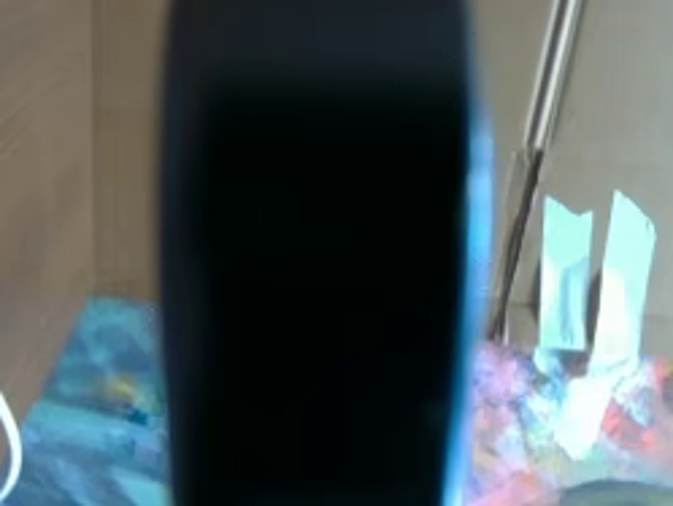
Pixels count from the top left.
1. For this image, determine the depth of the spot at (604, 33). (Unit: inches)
about 32.9 in
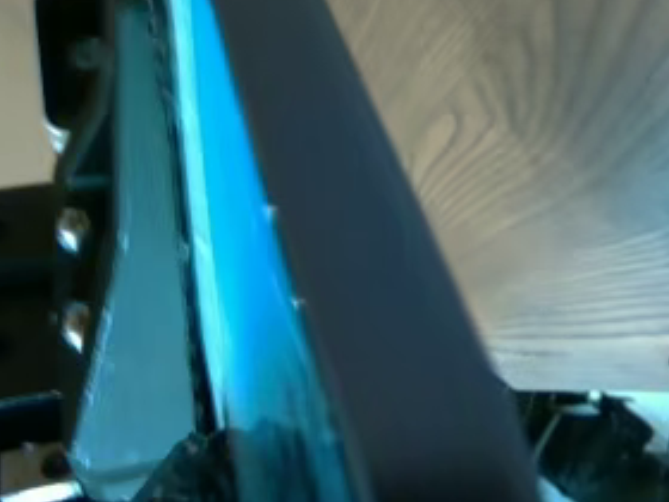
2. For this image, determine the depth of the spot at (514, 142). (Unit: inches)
about 16.3 in
